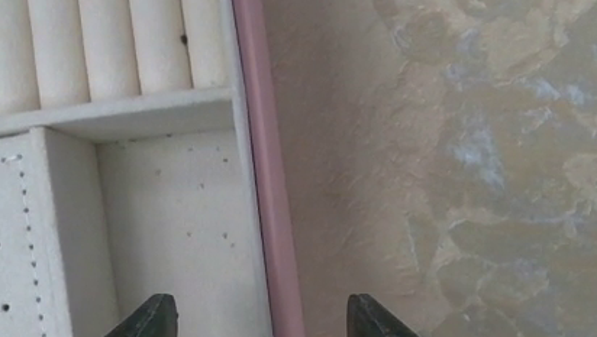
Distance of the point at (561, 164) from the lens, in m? Its depth is about 0.222 meters.
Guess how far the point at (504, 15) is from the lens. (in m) I'd say 0.226 meters.
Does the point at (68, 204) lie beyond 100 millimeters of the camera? Yes.
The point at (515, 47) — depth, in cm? Roughly 22.6 centimeters.
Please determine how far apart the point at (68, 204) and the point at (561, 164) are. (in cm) Just about 16.2 centimeters.
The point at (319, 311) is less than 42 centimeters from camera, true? Yes.
